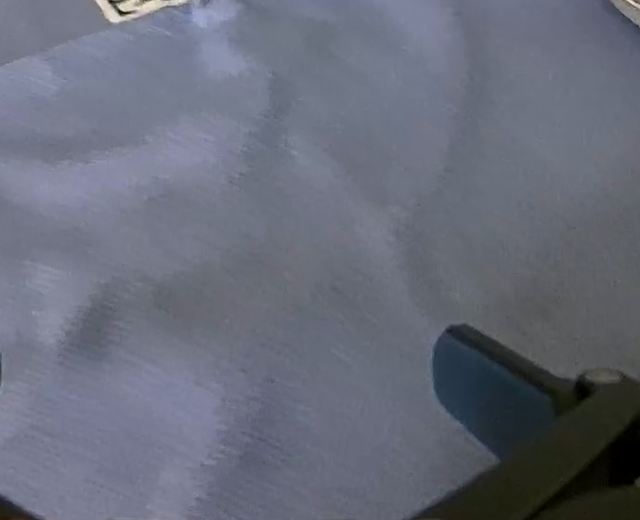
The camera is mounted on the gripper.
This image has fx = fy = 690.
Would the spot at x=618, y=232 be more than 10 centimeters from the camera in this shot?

yes

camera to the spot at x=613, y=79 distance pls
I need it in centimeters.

about 24.4 centimeters

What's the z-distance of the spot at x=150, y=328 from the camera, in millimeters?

about 181 millimeters

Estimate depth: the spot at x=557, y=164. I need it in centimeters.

about 21.9 centimeters

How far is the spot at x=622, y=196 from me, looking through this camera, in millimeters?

about 212 millimeters

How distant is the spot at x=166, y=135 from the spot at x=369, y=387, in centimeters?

about 10.8 centimeters

